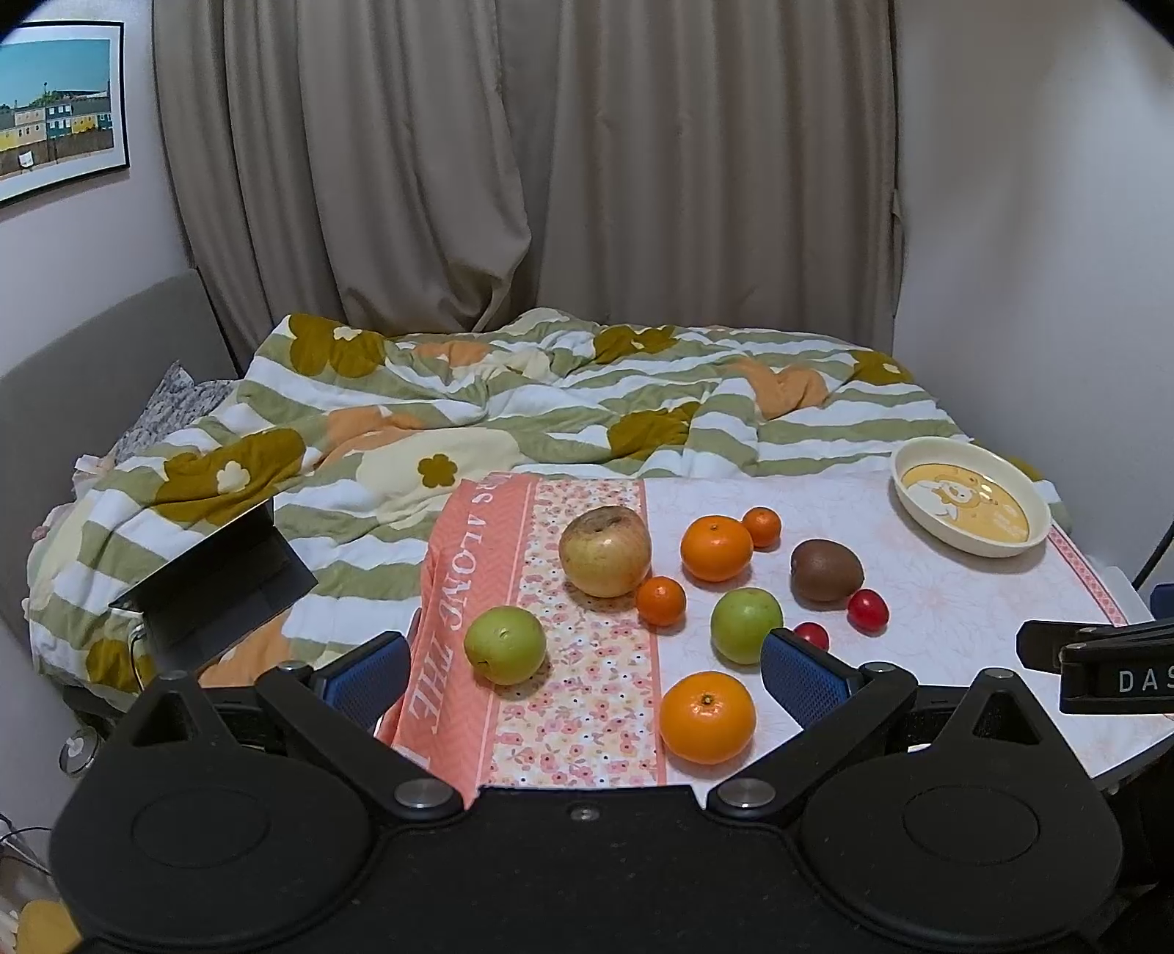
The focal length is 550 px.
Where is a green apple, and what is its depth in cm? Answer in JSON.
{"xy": [748, 614], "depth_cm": 35.7}
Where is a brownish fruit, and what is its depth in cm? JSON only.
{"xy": [825, 571], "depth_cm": 39.5}
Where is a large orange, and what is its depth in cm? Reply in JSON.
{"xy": [706, 713], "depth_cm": 29.4}
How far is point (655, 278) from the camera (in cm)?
151.6
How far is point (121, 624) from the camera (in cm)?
64.0
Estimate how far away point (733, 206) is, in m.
1.359
